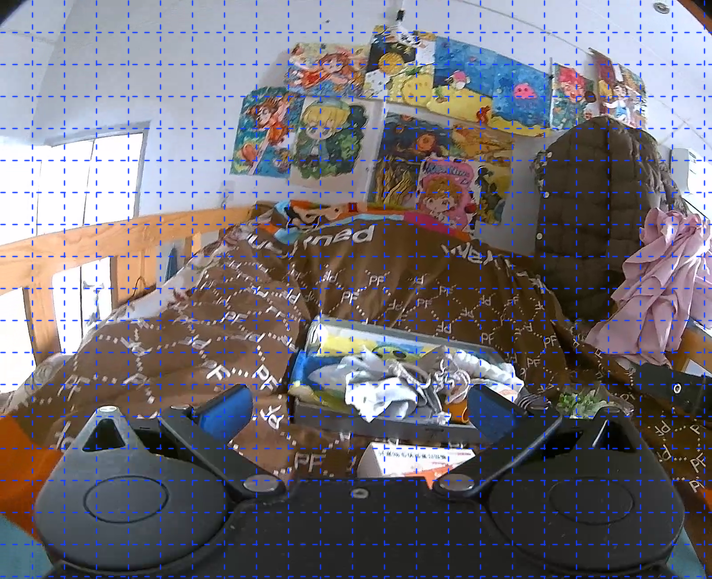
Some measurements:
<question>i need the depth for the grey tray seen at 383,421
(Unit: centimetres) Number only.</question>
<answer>37.0</answer>
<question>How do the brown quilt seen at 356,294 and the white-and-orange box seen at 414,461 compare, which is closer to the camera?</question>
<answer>white-and-orange box</answer>
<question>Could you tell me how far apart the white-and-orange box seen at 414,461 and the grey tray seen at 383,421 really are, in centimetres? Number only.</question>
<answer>8.1</answer>
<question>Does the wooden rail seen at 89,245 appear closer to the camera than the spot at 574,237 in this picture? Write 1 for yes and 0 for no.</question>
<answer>1</answer>
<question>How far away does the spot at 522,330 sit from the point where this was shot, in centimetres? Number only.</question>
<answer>66.7</answer>
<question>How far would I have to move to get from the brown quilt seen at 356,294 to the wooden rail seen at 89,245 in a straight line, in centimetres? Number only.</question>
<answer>50.3</answer>
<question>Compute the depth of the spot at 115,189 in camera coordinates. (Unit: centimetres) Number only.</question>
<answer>122.1</answer>
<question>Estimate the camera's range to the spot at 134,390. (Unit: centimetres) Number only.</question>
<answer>23.0</answer>
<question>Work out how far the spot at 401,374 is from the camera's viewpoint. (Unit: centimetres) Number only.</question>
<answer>40.9</answer>
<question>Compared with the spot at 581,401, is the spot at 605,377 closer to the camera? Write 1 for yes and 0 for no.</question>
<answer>0</answer>
